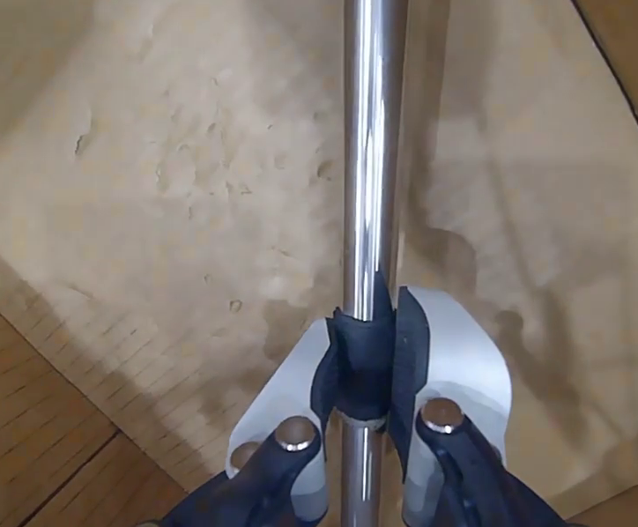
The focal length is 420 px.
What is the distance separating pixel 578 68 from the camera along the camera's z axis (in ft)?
0.402

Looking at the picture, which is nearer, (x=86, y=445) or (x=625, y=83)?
(x=625, y=83)

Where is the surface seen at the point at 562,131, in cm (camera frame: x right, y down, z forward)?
(7.6, -4.1, 12.7)

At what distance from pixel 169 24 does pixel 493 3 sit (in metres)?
0.100

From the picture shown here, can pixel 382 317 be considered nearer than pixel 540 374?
Yes

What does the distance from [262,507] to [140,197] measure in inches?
4.81

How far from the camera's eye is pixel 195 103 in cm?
14.8

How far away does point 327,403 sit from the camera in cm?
10.2

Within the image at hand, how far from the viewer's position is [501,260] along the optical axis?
14.1 cm

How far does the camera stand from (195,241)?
160mm

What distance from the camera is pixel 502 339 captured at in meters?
0.147

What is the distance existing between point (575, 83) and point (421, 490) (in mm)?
125

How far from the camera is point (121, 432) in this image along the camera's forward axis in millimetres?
187

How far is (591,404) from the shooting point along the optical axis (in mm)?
147

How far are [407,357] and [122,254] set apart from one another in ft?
0.376

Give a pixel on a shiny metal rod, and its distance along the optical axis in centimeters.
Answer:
[367, 100], 9.7 centimeters

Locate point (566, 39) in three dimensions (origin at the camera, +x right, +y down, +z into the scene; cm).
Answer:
(7.3, -6.7, 12.1)

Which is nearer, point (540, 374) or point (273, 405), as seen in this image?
point (273, 405)
